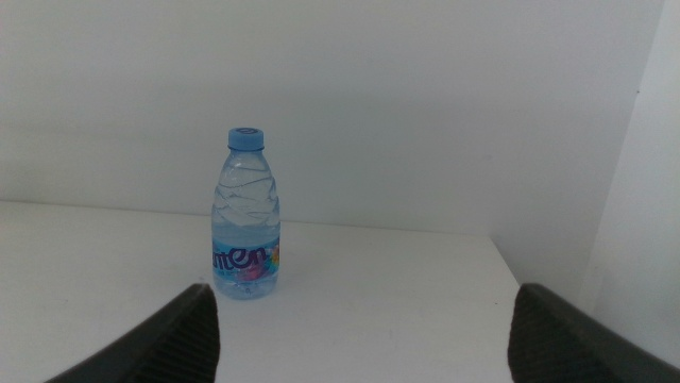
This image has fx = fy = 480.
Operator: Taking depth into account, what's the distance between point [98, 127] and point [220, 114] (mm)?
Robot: 160 millimetres
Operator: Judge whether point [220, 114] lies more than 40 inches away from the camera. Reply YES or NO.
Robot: NO
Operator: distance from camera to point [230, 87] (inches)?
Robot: 23.7 inches
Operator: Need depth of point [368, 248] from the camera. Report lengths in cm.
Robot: 59.8 centimetres
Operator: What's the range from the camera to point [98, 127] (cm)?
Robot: 62.2 centimetres
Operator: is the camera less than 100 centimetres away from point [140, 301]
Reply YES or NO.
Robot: YES
